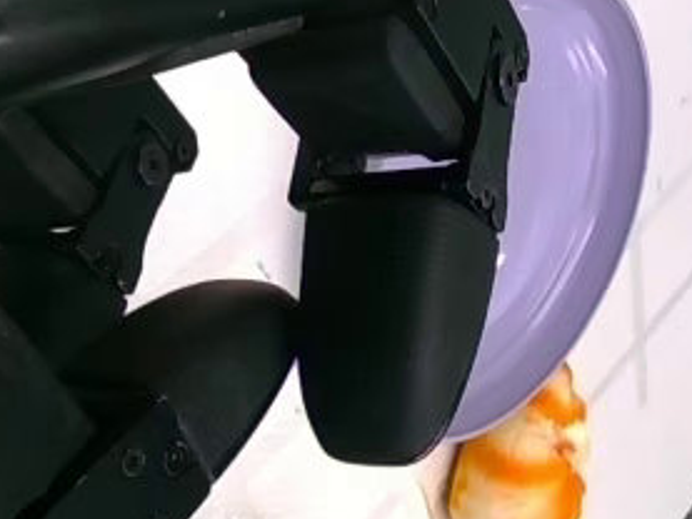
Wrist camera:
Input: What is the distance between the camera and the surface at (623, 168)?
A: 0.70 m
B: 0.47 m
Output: B
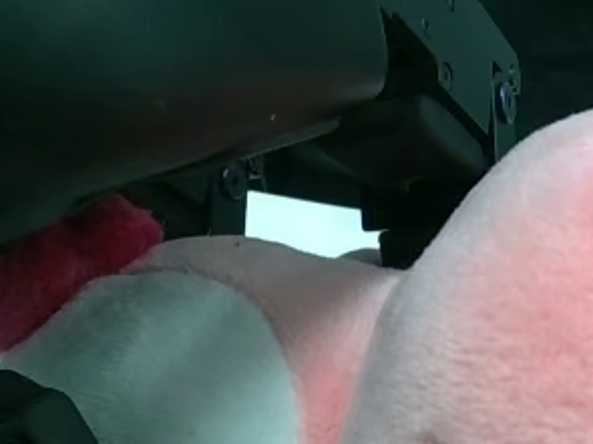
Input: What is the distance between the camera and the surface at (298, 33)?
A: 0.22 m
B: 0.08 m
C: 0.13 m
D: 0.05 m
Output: B
